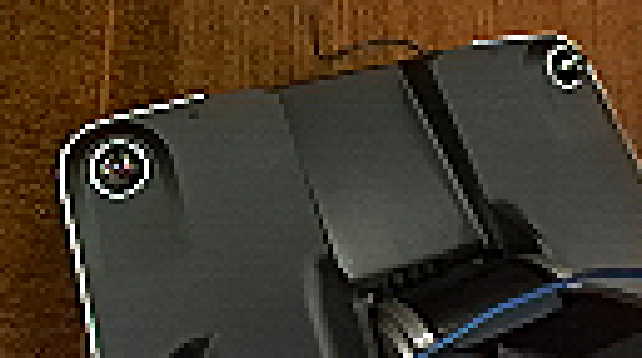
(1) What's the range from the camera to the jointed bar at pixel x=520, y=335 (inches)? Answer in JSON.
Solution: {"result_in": 14.1}
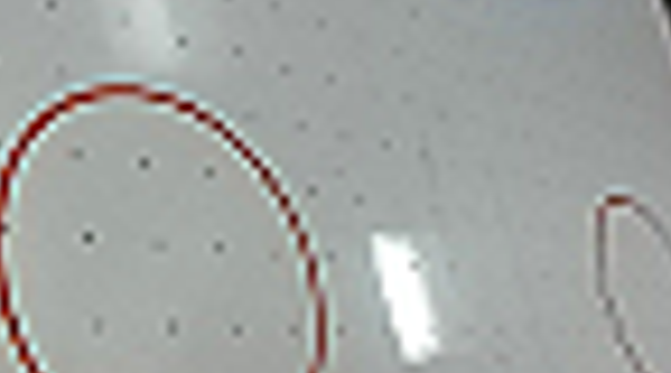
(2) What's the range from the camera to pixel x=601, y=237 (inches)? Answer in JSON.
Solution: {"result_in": 18.6}
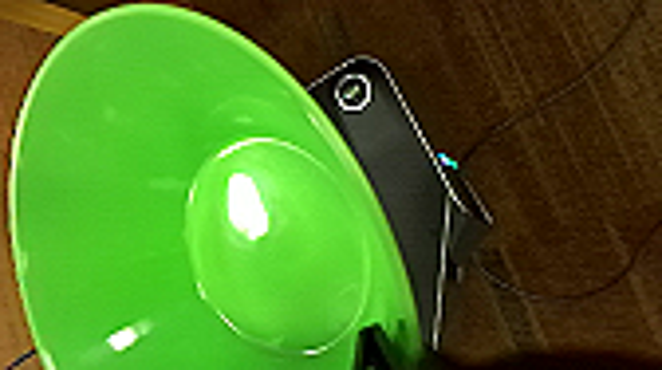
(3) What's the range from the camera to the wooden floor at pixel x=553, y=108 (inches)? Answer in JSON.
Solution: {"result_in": 26.7}
